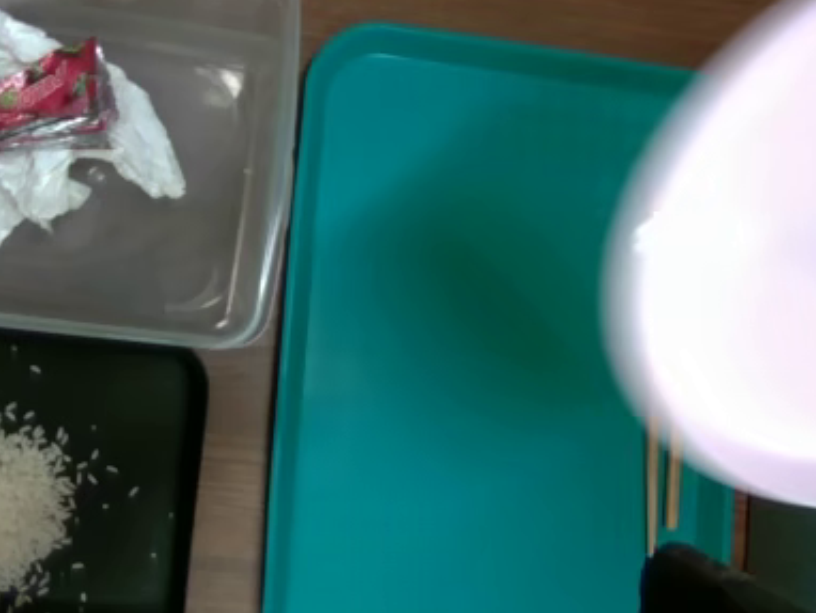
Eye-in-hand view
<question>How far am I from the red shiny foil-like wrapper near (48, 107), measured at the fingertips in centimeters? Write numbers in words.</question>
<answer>Thirty-four centimetres.</answer>
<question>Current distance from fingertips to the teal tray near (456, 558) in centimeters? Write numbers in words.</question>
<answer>Thirty-seven centimetres.</answer>
